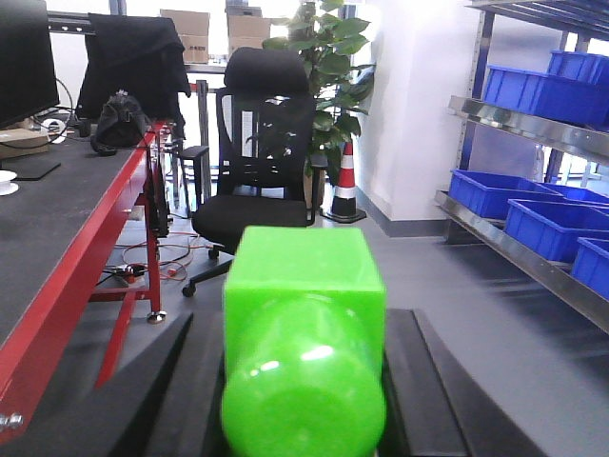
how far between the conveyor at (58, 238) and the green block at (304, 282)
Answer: 3.2 ft
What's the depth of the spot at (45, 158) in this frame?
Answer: 4.7 ft
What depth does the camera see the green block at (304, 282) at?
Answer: 0.3 ft
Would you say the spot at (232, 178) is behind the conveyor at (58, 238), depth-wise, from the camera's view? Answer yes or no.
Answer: yes
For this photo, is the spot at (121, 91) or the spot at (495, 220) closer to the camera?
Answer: the spot at (121, 91)
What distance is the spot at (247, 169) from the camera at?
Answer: 7.3 ft
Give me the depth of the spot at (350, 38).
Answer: 9.2 ft
